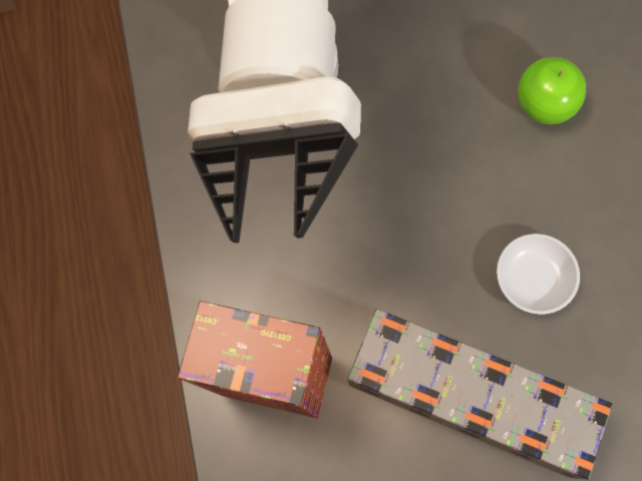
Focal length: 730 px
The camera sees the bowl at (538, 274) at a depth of 29.3 inches.
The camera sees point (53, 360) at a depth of 58.7 inches.
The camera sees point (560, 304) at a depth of 28.4 inches.
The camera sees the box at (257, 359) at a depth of 22.0 inches.
